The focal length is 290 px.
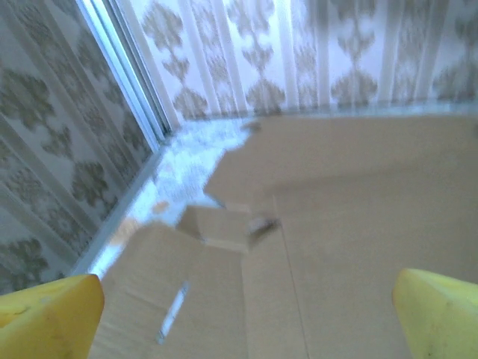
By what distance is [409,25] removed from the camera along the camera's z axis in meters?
0.378

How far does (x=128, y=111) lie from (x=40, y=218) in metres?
0.237

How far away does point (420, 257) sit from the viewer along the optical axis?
10.19 inches

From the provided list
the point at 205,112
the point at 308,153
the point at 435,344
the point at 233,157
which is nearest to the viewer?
the point at 435,344

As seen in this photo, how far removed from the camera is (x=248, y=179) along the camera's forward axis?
1.254ft

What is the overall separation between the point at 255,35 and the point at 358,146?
0.220m

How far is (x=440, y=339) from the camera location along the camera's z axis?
73 mm

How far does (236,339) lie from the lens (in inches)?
9.49

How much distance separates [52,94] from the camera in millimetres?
378

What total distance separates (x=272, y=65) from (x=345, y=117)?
0.457 feet

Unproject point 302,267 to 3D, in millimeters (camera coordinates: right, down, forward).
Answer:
(58, 83, 277)

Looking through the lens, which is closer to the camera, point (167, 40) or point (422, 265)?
point (422, 265)

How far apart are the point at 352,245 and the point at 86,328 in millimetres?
251

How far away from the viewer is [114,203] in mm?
483

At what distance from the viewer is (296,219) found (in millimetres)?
320

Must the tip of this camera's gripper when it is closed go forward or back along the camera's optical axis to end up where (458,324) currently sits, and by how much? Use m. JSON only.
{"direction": "back", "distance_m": 0.027}

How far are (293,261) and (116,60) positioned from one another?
41.4 centimetres

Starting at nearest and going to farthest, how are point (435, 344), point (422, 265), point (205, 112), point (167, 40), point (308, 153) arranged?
point (435, 344) < point (422, 265) < point (308, 153) < point (167, 40) < point (205, 112)

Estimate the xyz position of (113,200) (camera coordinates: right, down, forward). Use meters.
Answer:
(-0.213, 0.035, 0.482)

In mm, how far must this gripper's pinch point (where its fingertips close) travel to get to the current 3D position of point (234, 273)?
203

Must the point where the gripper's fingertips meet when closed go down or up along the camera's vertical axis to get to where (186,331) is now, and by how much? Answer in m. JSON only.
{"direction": "down", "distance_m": 0.099}

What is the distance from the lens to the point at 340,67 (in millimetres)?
433

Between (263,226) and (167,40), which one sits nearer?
(263,226)

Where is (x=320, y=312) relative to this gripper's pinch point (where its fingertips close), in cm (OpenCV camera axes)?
(6.5, 7.8, 15.0)

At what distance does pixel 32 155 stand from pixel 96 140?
0.339 ft

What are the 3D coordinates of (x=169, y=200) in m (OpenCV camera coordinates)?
(-0.097, 0.027, 0.388)

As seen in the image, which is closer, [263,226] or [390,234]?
[390,234]
